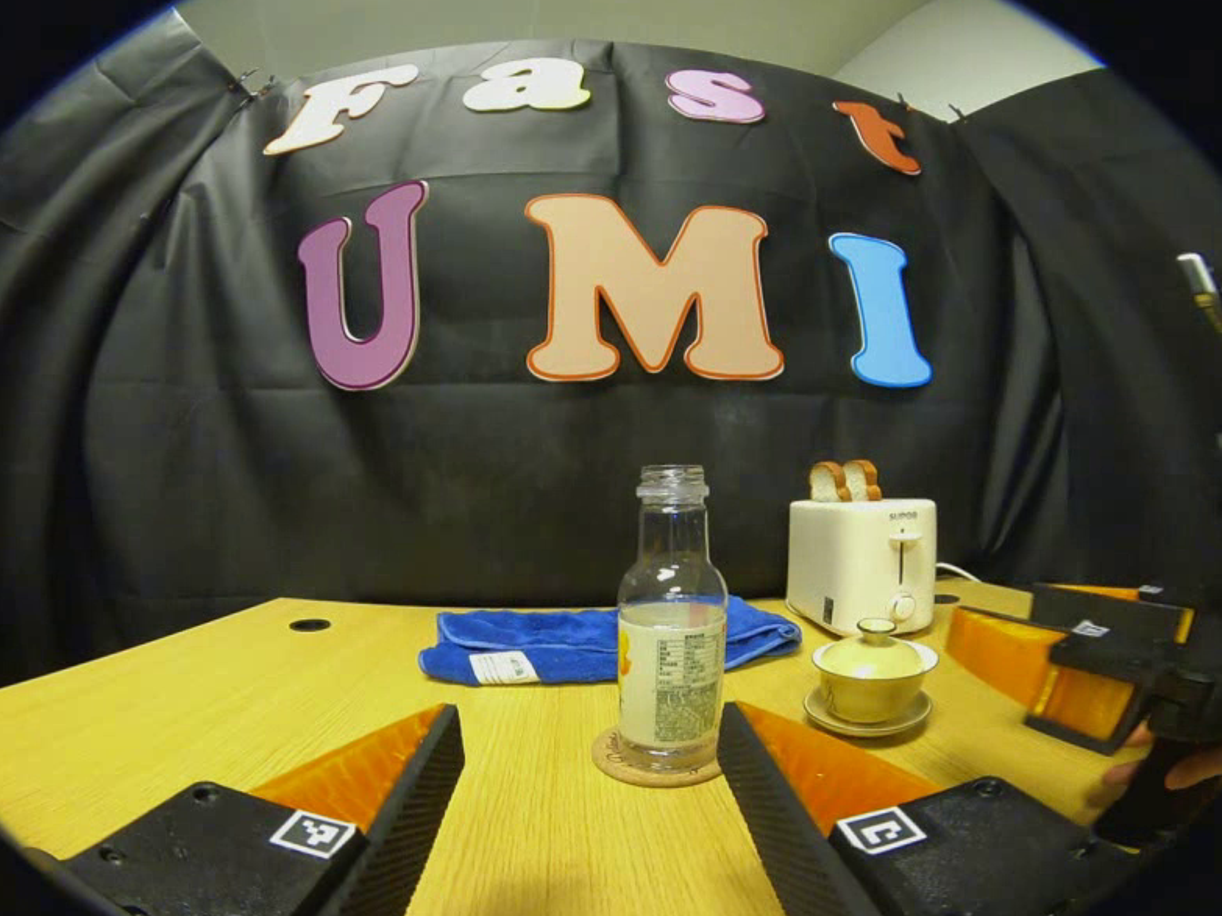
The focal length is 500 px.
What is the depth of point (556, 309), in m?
0.607
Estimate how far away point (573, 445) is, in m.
0.636
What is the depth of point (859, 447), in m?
0.639
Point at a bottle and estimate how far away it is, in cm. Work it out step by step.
Pixel: (670, 628)
Edges: (617, 618), (726, 618)
Apparent span = 726 − 617 = 109 px
True span ≈ 5.6 cm
Depth = focal length × true span ÷ apparent span = 500 × 5.6 ÷ 109 = 25.7 cm
